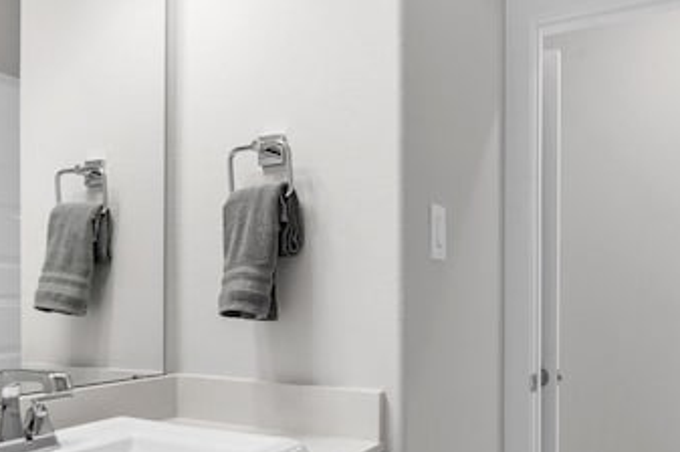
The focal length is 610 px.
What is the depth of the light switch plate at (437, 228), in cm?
137.8
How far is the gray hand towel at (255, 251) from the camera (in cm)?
125.4
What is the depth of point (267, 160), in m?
1.333
